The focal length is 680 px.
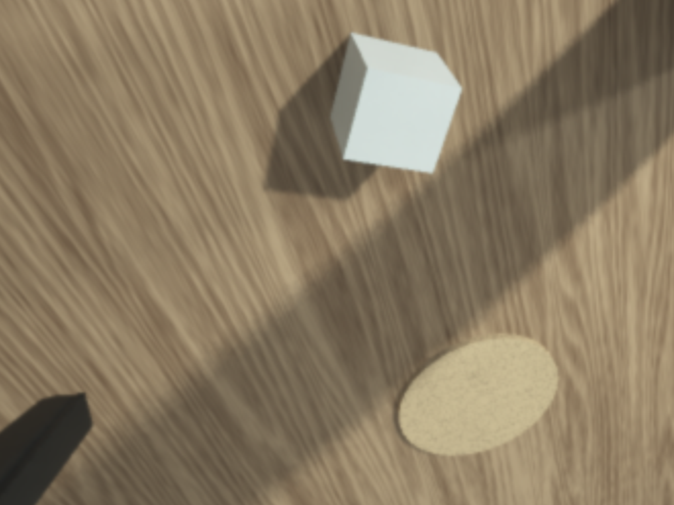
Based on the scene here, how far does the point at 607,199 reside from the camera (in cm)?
32.1

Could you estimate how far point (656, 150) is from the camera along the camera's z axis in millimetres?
307

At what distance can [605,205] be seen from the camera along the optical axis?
0.323m

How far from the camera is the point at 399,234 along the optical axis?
0.315m

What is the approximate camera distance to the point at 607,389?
409mm

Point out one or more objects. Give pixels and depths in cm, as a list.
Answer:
- block (393, 105): 23.9 cm
- coaster (476, 393): 38.5 cm
